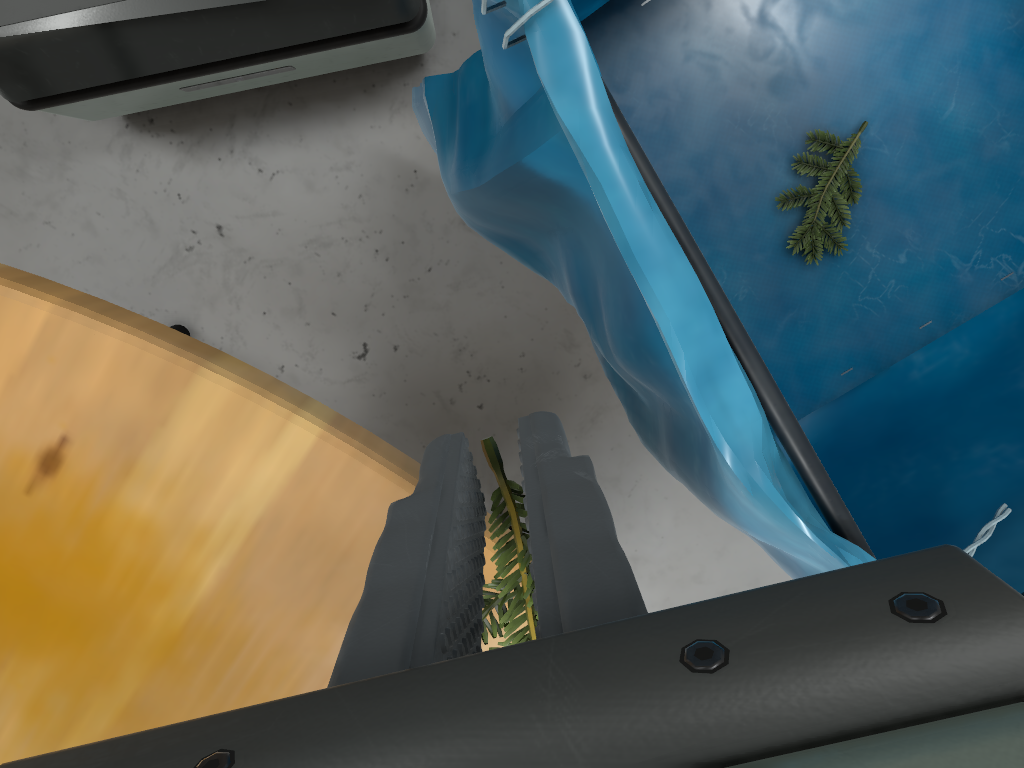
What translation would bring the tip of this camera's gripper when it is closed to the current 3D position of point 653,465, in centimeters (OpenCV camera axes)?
(23.4, 11.1, 89.4)

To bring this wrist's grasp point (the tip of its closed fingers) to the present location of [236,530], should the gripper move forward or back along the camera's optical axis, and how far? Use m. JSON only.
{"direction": "forward", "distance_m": 0.090}

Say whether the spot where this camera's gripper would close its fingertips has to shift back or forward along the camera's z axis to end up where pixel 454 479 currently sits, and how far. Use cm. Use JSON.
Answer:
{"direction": "back", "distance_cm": 3.4}

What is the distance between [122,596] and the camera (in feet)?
0.92

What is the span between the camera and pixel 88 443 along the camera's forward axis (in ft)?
0.86

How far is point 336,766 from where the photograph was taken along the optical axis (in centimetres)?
6.2

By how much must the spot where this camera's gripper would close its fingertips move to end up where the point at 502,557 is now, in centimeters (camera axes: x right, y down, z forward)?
(0.0, 2.6, -0.2)

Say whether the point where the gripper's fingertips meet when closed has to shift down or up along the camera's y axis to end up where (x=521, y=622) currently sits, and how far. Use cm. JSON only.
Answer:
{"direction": "down", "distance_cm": 4.6}

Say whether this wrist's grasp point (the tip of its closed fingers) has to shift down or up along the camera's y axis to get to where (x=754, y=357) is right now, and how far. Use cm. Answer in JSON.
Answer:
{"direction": "up", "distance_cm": 3.4}

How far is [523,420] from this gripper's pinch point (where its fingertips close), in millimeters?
16

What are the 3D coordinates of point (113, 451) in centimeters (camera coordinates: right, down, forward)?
(-15.9, 2.7, 26.4)

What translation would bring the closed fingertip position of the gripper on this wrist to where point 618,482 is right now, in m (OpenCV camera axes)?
(0.178, 0.140, 0.901)

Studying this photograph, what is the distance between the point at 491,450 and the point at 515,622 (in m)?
0.05

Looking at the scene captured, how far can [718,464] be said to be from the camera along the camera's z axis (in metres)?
0.37

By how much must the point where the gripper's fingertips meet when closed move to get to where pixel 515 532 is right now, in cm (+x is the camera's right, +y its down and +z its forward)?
(0.4, 1.9, -0.2)

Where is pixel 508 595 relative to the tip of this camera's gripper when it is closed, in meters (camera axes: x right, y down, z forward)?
(0.002, 0.038, 0.002)

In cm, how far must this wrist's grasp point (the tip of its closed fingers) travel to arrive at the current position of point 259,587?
15.7

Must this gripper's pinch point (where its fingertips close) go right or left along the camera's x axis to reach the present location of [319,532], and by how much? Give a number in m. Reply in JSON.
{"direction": "left", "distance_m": 0.077}
